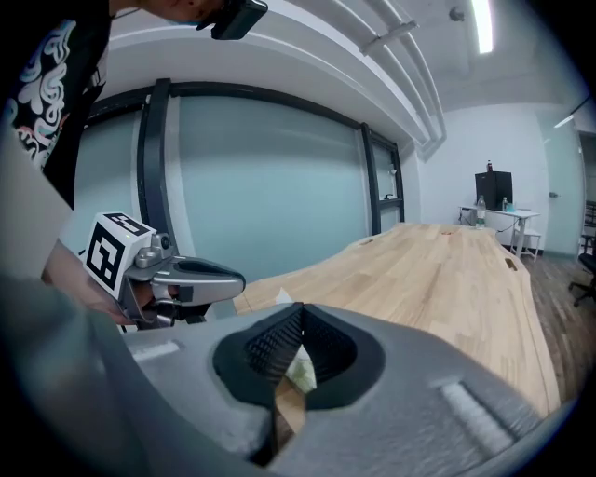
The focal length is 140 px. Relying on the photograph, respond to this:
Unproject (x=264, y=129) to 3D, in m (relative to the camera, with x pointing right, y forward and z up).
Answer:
(-0.234, 0.772, 0.667)

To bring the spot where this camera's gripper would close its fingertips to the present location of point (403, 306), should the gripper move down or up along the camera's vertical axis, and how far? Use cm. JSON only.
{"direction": "down", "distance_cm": 11.1}

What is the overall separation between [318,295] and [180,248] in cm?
71.2

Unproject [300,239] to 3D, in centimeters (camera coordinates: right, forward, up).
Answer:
(-0.1, 100.3, -4.3)

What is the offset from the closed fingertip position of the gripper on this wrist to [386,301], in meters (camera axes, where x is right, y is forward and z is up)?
(0.212, 0.183, -0.109)

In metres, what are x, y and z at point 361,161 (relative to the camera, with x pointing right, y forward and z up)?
(0.645, 1.326, 0.761)

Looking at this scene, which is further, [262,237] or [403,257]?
[262,237]

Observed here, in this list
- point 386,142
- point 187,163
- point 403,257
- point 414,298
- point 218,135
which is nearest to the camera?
point 414,298

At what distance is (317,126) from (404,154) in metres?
1.593

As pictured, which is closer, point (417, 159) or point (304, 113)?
point (304, 113)

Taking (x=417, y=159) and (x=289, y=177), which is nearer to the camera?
(x=289, y=177)

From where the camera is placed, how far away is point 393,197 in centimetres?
182.7

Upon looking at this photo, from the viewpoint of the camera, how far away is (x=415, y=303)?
0.253m

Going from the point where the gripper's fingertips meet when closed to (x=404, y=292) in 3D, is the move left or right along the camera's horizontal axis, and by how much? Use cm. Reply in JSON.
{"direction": "right", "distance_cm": 27.6}

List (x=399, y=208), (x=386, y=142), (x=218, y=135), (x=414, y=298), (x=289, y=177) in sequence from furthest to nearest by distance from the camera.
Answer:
(x=399, y=208)
(x=386, y=142)
(x=289, y=177)
(x=218, y=135)
(x=414, y=298)

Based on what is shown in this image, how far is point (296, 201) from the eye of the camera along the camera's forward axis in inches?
37.68

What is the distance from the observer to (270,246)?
88.4 cm

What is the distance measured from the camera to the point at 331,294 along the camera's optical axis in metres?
0.362

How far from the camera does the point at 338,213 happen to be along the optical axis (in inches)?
47.00

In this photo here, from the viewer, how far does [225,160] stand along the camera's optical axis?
2.243 ft

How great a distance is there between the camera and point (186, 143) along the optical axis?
553 mm

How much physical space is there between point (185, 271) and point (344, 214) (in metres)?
1.239

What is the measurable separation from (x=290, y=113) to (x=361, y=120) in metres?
0.809

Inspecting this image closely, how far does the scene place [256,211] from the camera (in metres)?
0.815

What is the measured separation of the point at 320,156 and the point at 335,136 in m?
0.312

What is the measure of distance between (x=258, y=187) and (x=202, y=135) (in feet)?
1.462

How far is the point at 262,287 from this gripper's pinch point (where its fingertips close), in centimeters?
39.2
